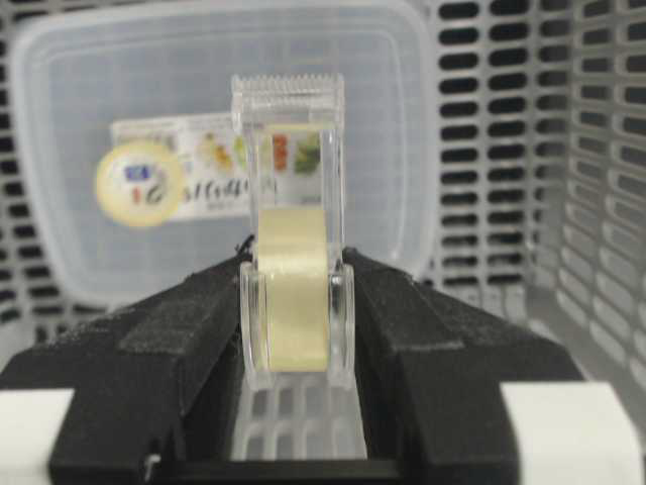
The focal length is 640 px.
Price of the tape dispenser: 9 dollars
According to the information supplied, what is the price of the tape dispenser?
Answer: 9 dollars
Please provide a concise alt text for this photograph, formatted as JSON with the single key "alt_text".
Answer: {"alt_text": "A black gripper holds a clear tape dispenser above a grey slatted basket containing a translucent plastic container."}
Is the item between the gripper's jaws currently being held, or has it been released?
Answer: It is being held between the two black jaws.
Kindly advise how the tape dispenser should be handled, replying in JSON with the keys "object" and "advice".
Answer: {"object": "tape dispenser", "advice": "Grip the clear plastic body gently from the sides and keep clear of the serrated cutting edge."}
What's the range from the camera to the surface at (389,208) in inches?
Answer: That's 13.5 inches.
